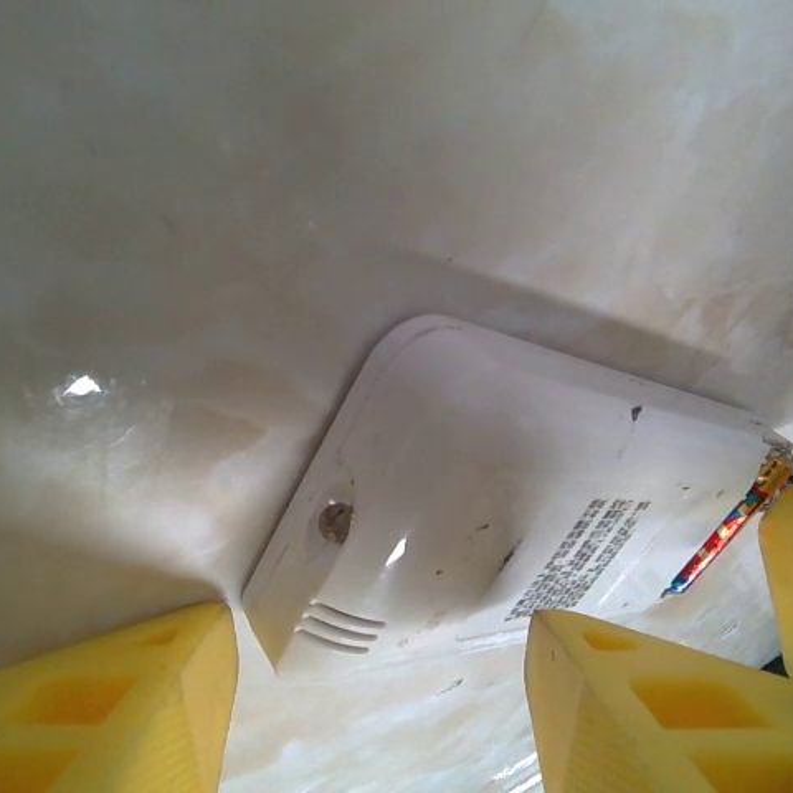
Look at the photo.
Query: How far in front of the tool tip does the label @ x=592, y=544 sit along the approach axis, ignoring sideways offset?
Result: It's 1.3 centimetres.
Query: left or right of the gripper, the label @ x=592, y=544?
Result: It's right for the label @ x=592, y=544.
